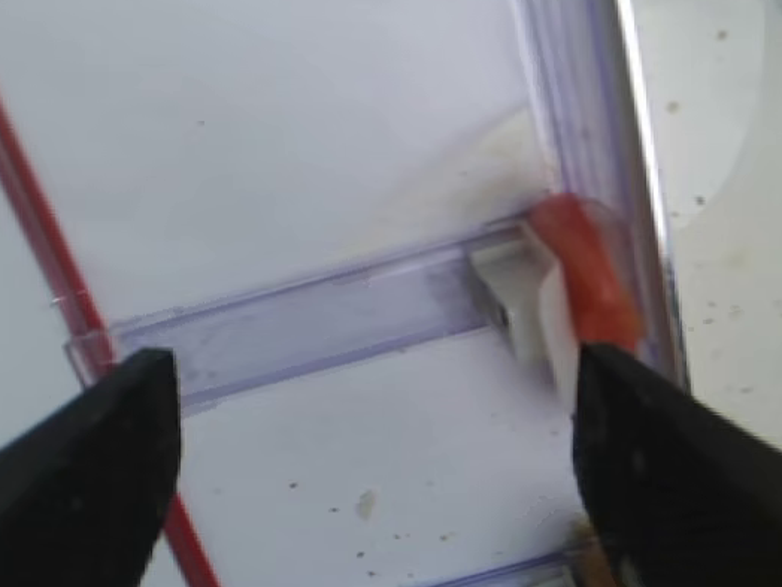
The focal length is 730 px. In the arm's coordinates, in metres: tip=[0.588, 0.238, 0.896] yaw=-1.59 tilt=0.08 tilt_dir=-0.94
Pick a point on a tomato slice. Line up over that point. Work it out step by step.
Tomato slice: pixel (605, 315)
Spot straight below the gripper: (347, 199)
Gap right in the image ~ 0.064 m
Gap up in the image ~ -0.017 m
Image right, in the arm's axes = (cos(yaw), sin(yaw)) = (cos(-1.59), sin(-1.59)) = (-0.019, -1.000)
Image up, in the arm's axes = (-sin(yaw), cos(yaw)) = (1.000, -0.019)
Move = gap right * image right + gap up * image up = 0.064 * (-0.019, -1.000) + (-0.017) * (1.000, -0.019) = (-0.018, -0.064) m
New position = tip + move = (0.588, 0.238) + (-0.018, -0.064) = (0.570, 0.174) m
Distance to move = sqrt((-0.018)**2 + (-0.064)**2) = 0.066 m
Lined up before moving (within 0.02 m)? 0.066 >= 0.02, so no
